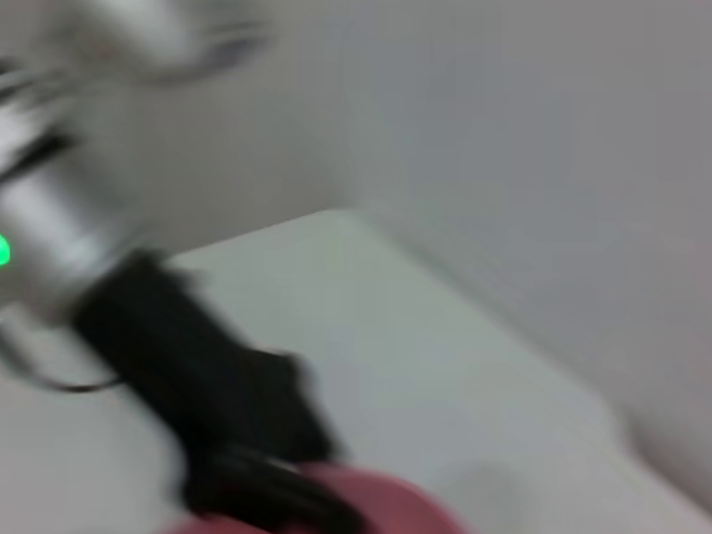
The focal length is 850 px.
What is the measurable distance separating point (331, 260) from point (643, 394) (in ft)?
0.964

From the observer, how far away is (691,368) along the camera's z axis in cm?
52.0

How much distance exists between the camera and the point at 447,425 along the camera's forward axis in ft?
1.796

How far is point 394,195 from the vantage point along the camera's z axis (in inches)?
29.06

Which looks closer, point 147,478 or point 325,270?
point 147,478

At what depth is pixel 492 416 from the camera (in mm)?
553

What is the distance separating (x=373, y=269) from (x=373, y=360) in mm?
133

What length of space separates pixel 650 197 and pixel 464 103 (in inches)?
6.49

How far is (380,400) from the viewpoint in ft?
1.882

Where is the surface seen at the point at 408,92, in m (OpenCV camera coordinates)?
(0.041, -0.137, 0.668)

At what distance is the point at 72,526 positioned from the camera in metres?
0.498

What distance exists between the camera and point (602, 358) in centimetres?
58.0

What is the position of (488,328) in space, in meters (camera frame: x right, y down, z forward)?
(0.099, 0.046, 0.642)

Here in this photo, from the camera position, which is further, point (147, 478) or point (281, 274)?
point (281, 274)

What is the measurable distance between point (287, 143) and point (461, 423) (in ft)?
1.349

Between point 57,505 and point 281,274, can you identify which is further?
point 281,274

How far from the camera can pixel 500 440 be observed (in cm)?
53.2

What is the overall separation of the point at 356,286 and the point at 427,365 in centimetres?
12.8

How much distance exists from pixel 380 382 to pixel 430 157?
192mm

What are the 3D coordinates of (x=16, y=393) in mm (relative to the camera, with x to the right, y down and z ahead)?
(-245, 91, 618)

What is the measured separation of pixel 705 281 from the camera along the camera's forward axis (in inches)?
19.44
